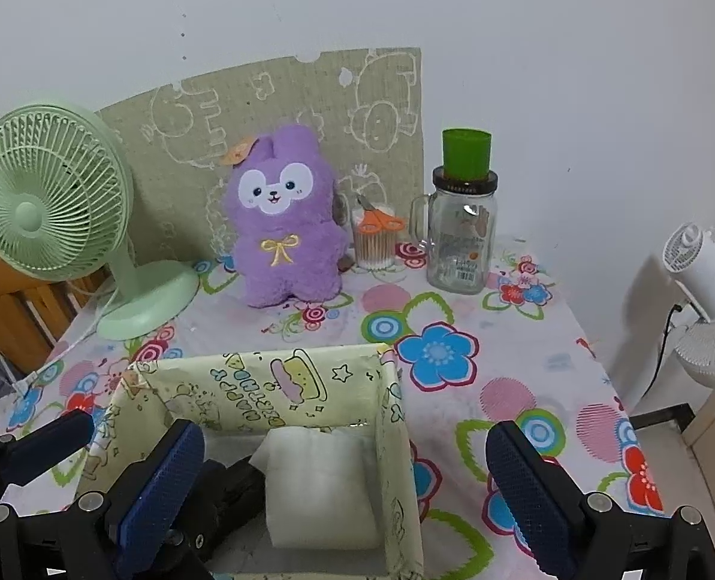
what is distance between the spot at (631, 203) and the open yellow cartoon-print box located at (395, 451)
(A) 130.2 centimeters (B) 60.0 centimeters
B
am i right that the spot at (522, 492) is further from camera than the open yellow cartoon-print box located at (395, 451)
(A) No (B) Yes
A
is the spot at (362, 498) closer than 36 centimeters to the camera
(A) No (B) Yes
B
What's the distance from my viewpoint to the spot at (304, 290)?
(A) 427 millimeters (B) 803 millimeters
A
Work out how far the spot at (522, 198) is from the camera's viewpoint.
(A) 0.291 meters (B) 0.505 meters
B
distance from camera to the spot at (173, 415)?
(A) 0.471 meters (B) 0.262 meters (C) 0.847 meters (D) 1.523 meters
B
